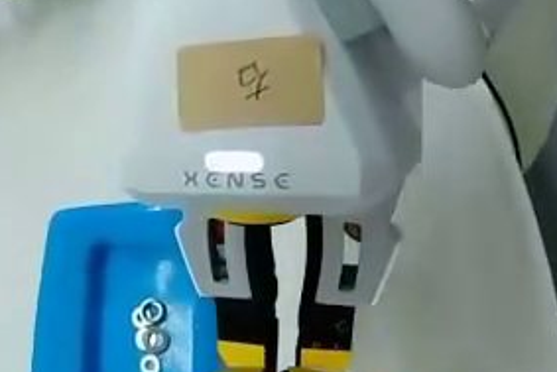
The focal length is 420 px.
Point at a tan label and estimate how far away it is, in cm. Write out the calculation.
Location: (266, 81)
Edge pixels: (177, 87), (321, 79)
Apparent size = √((321 − 177)² + (87 − 79)²) = 144 px
True size ≈ 2.5 cm
Distance from the camera = focal length × true size ÷ apparent size = 420 × 2.5 ÷ 144 = 7.3 cm
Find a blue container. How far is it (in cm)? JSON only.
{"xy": [113, 256], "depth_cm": 30.5}
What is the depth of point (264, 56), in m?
0.067
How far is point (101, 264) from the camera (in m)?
0.302
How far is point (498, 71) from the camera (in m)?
0.368
